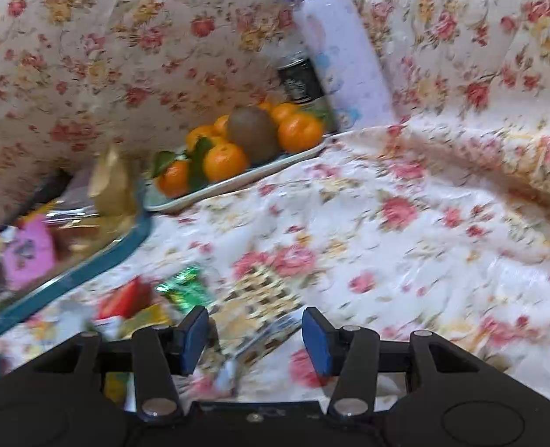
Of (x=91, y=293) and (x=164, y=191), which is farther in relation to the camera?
(x=164, y=191)

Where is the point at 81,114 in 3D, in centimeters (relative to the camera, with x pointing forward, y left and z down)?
(32.9, 23.1, -13.4)

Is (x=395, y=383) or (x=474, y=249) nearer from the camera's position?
(x=395, y=383)

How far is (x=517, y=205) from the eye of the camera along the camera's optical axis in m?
0.177

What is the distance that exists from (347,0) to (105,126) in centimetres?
31.2

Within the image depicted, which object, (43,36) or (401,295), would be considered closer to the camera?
(401,295)

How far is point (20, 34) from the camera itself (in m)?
0.228

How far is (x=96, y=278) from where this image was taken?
260 mm

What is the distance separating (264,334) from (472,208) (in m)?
0.159

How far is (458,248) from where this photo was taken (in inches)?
6.85

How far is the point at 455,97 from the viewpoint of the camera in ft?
0.791

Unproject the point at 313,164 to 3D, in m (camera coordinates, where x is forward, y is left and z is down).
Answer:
(0.283, -0.034, -0.052)

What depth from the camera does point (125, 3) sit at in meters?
0.258

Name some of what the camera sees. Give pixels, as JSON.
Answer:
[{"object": "patterned packet", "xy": [262, 292]}]

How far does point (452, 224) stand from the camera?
19.3cm

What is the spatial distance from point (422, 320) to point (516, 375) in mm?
61

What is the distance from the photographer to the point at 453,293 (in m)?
0.156

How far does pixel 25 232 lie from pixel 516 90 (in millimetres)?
462
